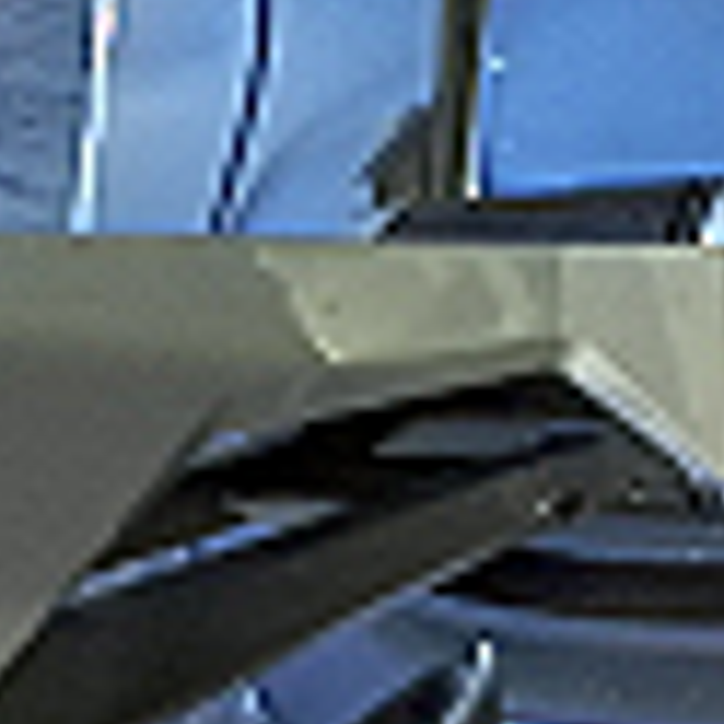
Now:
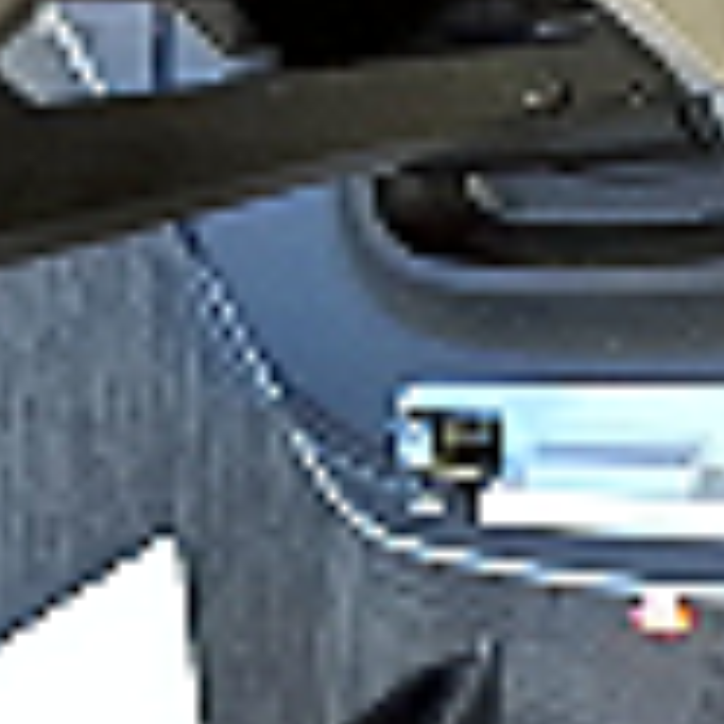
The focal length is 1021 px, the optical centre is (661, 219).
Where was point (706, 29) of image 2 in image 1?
[713, 427]
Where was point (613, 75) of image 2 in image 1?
[617, 475]
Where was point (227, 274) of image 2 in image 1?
hidden
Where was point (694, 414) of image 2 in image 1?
out of view
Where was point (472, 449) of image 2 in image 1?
out of view
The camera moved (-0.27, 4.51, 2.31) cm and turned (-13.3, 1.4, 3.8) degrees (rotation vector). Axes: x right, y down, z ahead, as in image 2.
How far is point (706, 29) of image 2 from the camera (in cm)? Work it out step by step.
In image 1: (713, 427)
Lens distortion: small
Without the rotation = (713, 427) rotated by (13.3, -1.4, -3.8) degrees = (693, 184)
Disparity in y = 184 − 29 = 155 px
Pixels from centre = 184 − 219 = -35 px
Depth = (focal length × move down − pixels from centre × move ahead) / disparity = (1021 × 4.51 − (-35) × 2.31) / 155 = (4604.71 − (-80.85)) / 155 = 4685.56 / 155 = 30.2 cm
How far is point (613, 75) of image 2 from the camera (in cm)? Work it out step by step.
In image 1: (617, 475)
Lens distortion: small
Without the rotation = (617, 475) rotated by (13.3, -1.4, -3.8) degrees = (602, 236)
Disparity in y = 236 − 75 = 161 px
Pixels from centre = 236 − 219 = 17 px
Depth = (focal length × move down − pixels from centre × move ahead) / disparity = (1021 × 4.51 − 17 × 2.31) / 161 = (4604.71 − 39.27) / 161 = 4565.44 / 161 = 28.4 cm
